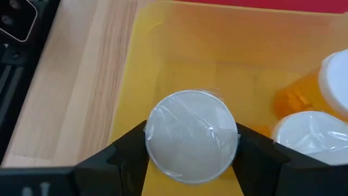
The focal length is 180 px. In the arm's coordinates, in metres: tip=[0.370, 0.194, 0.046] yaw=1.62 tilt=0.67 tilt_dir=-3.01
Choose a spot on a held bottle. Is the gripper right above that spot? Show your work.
Held bottle: at (191, 142)
Where the gripper would land: (189, 127)
Offset right in the picture: about 0.000 m
Offset up in the picture: about -0.010 m
Picture right, in the arm's axes = (cos(yaw), sin(yaw)) = (cos(1.62), sin(1.62)) = (-0.049, 0.999)
Picture up, in the arm's axes = (-sin(yaw), cos(yaw)) = (-0.999, -0.049)
Move = offset right * picture right + offset up * picture up = 0.000 * (-0.049, 0.999) + (-0.010) * (-0.999, -0.049) = (0.010, 0.000) m
Target = tip + move = (0.370, 0.194) + (0.010, 0.000) = (0.380, 0.194) m
Length of the move = sqrt(0.010^2 + 0.000^2) = 0.010 m
Lined up (within 0.02 m)? 0.010 < 0.02, so yes
